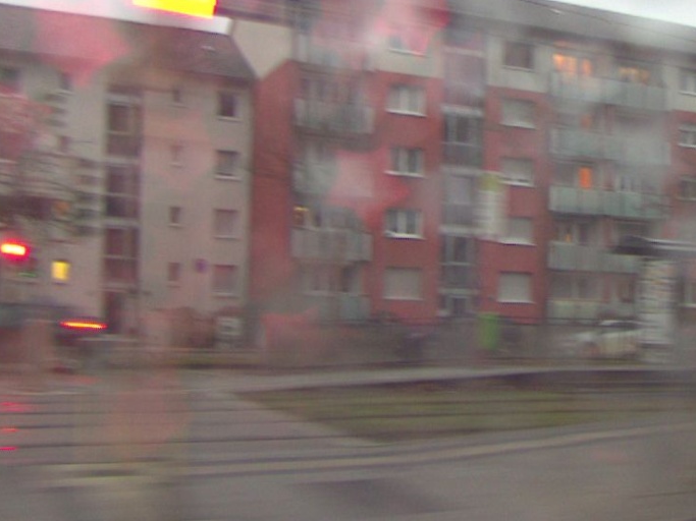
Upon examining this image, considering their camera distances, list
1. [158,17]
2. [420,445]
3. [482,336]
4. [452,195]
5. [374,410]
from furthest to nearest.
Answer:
[452,195] → [482,336] → [374,410] → [420,445] → [158,17]

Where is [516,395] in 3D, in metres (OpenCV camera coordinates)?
(2.40, 1.84, 14.06)

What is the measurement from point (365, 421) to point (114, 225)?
38.7 metres

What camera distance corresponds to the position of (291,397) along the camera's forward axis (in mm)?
13940

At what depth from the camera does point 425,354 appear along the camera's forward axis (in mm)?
19869

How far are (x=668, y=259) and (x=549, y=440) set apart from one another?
41.3 ft

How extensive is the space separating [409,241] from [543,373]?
2748cm

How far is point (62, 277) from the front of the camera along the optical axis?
4499 cm

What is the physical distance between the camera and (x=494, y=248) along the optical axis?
46014 mm

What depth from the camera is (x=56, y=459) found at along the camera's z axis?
27.1 ft

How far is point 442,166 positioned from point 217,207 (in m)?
10.5

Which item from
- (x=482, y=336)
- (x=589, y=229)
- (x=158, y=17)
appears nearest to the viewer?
(x=158, y=17)

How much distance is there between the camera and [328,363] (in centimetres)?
1921

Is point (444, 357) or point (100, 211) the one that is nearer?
point (444, 357)

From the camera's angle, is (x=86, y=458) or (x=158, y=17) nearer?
(x=158, y=17)

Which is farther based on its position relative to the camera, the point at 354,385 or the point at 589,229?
the point at 589,229

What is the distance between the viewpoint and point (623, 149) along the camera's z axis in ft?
159

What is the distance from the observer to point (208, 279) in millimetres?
47097

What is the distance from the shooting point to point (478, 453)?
8.74 meters

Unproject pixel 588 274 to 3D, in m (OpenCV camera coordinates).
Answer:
(11.95, 0.64, 48.73)

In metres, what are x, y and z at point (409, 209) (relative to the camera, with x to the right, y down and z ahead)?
(2.78, -2.20, 44.95)

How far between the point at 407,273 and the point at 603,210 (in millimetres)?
10771

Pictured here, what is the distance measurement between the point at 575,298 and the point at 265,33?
40.7m
